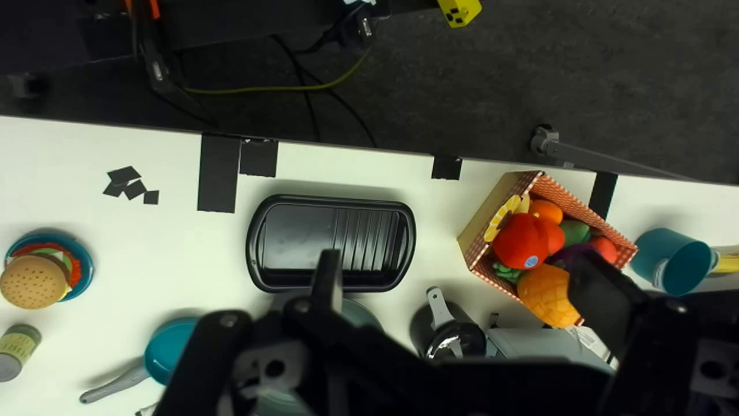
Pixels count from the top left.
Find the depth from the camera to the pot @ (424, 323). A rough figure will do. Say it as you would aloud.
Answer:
seventy-two centimetres
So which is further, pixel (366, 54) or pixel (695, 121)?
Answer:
pixel (695, 121)
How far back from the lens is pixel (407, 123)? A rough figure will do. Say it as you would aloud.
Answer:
one hundred thirty-nine centimetres
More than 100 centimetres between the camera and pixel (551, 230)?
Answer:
nope
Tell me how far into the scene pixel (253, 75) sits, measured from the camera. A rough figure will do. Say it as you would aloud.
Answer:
one hundred twenty-six centimetres
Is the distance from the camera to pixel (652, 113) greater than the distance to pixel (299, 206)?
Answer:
yep
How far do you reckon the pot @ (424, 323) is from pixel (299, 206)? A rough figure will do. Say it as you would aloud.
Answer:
thirty centimetres
